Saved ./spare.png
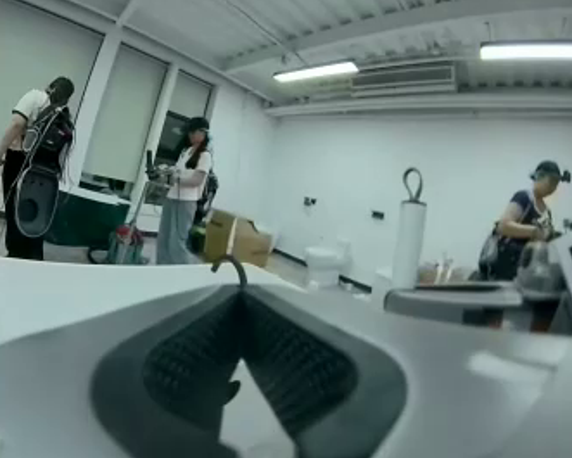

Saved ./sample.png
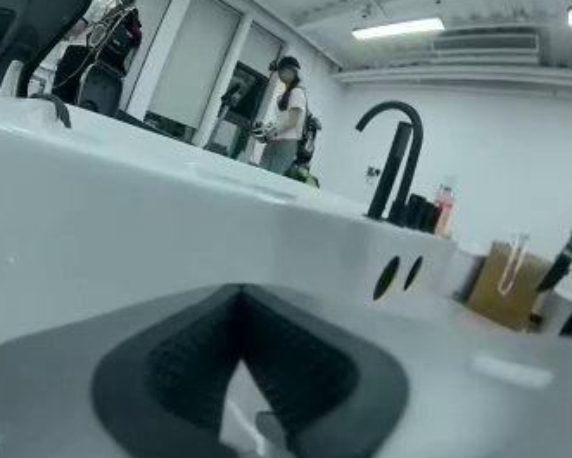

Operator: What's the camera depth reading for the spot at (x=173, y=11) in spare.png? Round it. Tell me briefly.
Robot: Looks like 2.1 metres.
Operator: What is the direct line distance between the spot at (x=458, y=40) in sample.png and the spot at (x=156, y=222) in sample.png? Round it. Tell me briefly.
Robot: It comes to 3.7 metres.
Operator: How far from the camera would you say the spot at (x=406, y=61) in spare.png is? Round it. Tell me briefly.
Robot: About 2.4 metres from the camera.
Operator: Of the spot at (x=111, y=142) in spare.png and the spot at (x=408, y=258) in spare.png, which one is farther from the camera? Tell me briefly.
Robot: That would be the spot at (x=111, y=142) in spare.png.
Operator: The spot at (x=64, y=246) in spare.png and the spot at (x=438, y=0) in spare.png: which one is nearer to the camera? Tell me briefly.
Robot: The spot at (x=438, y=0) in spare.png, it seems.
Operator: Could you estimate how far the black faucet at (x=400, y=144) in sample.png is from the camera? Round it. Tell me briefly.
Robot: Roughly 0.5 metres from the viewpoint.
